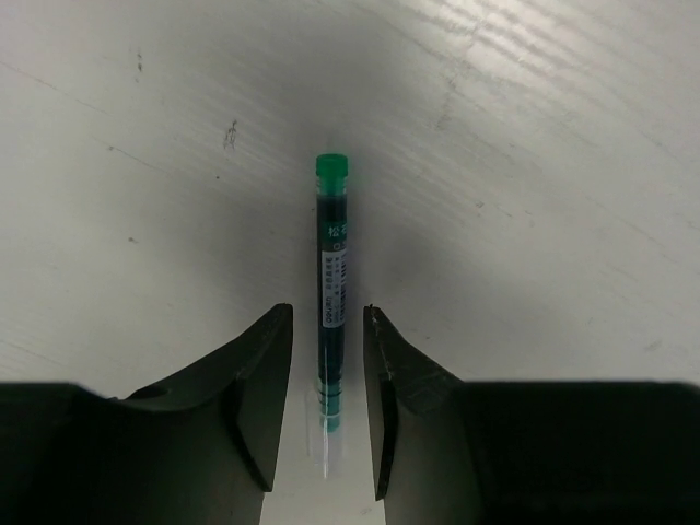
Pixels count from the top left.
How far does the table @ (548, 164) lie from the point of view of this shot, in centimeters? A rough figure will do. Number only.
13
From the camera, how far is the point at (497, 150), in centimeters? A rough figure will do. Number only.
13
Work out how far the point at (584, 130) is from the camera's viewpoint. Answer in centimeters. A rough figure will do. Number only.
12
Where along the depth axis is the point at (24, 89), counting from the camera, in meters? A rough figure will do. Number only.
0.13
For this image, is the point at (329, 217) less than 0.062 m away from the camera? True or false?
False.
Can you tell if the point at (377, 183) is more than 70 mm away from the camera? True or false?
True.
